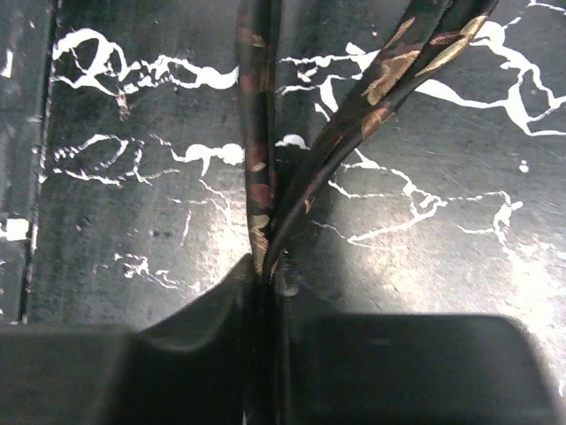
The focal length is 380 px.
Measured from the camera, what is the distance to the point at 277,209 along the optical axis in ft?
0.510

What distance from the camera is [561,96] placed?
0.149 m

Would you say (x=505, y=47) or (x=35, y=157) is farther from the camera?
(x=35, y=157)

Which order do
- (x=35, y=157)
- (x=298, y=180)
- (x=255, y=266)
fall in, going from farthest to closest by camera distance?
(x=35, y=157), (x=298, y=180), (x=255, y=266)

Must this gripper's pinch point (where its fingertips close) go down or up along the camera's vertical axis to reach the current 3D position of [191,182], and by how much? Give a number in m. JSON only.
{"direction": "up", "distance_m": 0.032}

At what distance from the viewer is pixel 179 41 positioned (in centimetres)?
16.9

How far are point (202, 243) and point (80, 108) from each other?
0.277 ft

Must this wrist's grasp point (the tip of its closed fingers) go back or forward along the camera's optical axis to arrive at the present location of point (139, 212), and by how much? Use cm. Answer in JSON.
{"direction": "forward", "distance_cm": 2.1}

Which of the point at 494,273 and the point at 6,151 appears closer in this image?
the point at 494,273

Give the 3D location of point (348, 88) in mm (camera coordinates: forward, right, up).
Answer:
(159, 27, 51)

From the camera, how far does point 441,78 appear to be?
155 mm

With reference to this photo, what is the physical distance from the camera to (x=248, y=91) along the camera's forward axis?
15.9 cm

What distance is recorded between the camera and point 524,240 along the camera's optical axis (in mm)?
150

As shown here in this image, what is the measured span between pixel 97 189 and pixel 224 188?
0.193ft

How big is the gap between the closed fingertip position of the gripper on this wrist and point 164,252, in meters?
0.048

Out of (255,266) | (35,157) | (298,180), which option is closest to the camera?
(255,266)

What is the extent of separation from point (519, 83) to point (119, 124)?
0.554 ft

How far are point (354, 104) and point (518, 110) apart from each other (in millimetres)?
65

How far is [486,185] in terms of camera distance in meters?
0.152

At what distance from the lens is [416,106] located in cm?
15.6

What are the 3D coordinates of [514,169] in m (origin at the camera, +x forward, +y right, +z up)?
(0.151, 0.092, 0.017)

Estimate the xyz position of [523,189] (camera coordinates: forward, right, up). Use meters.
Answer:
(0.150, 0.095, 0.009)

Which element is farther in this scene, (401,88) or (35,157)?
(35,157)

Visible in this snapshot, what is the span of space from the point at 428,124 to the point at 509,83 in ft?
0.116

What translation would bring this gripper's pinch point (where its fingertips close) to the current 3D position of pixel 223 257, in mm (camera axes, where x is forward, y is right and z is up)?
(16, -18, 0)

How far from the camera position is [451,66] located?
15.5 cm

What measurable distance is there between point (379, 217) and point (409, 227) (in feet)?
0.041
